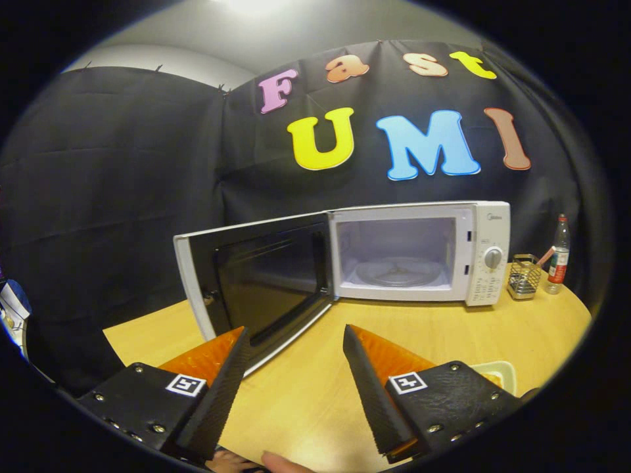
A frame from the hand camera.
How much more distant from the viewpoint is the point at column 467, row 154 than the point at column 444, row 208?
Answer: 20.3 centimetres
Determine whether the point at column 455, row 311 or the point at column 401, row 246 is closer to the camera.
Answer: the point at column 455, row 311
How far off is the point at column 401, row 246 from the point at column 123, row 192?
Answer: 107.7 centimetres
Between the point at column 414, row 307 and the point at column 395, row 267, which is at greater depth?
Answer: the point at column 395, row 267
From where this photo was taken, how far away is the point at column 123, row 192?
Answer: 60.8 centimetres
